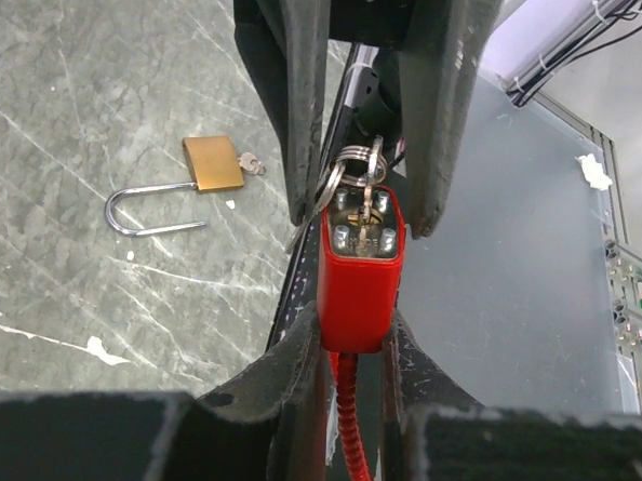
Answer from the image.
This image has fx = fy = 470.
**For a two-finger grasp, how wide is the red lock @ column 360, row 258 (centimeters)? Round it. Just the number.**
2

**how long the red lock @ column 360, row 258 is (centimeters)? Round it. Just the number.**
4

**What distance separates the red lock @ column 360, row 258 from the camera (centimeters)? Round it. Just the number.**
10

